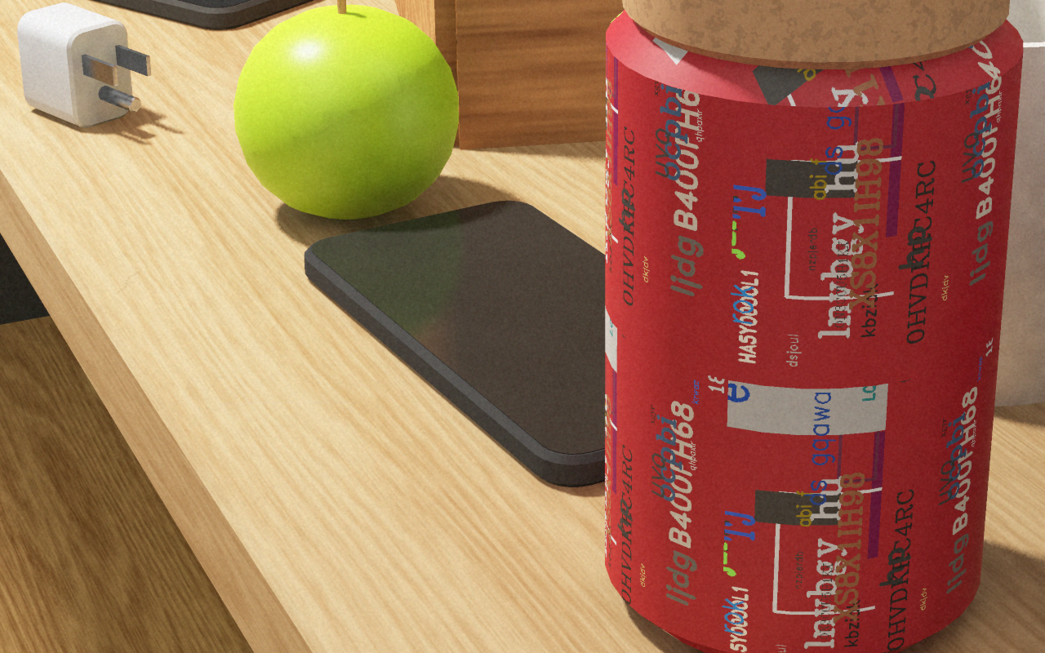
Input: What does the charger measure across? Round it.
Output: 4 centimeters
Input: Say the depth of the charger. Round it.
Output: 72 centimeters
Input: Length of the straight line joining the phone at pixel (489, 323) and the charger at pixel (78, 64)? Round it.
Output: 21 centimeters
